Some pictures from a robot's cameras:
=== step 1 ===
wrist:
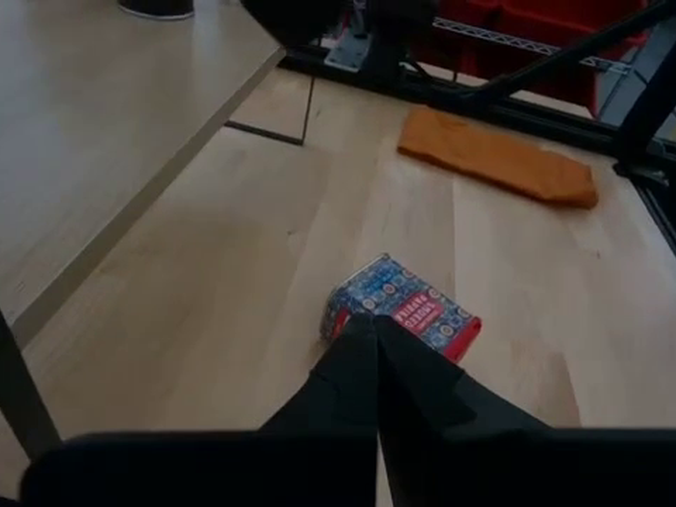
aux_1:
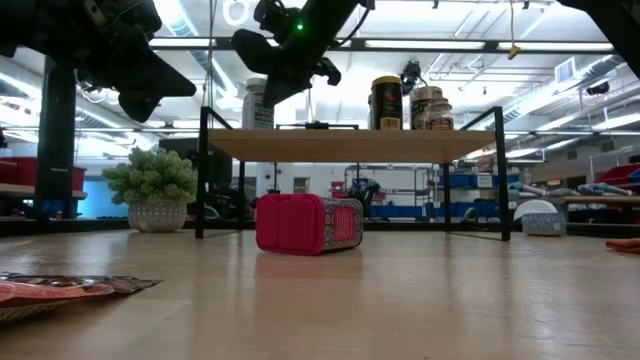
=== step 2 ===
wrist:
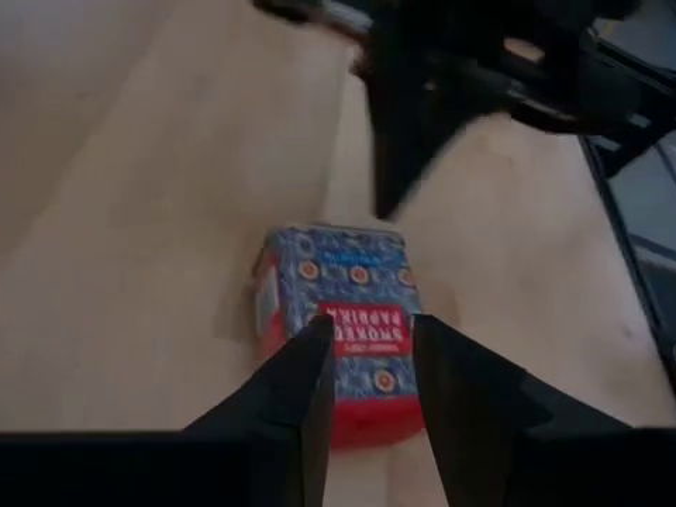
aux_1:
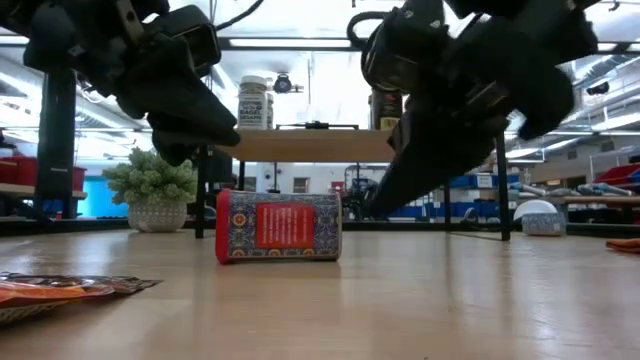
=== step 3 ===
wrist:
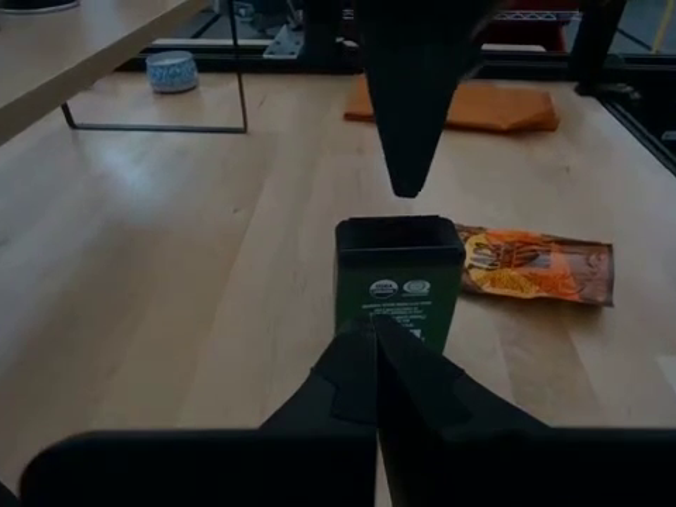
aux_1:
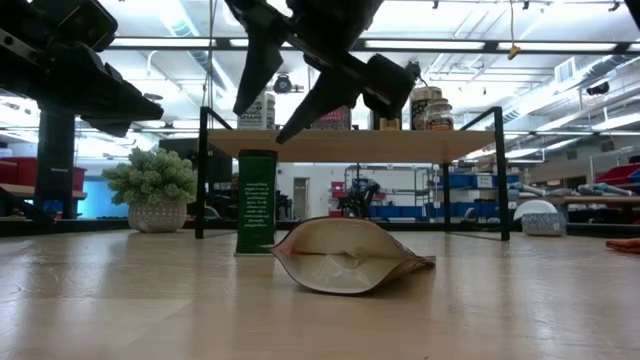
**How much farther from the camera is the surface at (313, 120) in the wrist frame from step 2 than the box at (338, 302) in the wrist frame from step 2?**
Estimated 13.2 centimeters.

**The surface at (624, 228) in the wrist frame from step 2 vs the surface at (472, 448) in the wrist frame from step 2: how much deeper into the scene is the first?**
Close to 31.3 centimeters.

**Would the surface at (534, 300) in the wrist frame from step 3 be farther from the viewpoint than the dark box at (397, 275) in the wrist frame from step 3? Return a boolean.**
true

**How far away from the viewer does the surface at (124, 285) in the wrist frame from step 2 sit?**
19.3 centimeters or so.

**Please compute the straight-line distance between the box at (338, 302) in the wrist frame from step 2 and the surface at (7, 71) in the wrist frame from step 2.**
It's about 21.4 centimeters.

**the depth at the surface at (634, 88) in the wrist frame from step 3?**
Depth: 61.4 centimeters.

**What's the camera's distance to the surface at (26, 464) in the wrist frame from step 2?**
That's 3.5 centimeters.

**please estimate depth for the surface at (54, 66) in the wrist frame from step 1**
21.7 centimeters or so.

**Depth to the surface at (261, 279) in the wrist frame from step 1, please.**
Roughly 34.0 centimeters from the viewpoint.

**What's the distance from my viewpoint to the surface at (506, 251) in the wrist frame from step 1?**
Estimated at 42.7 centimeters.

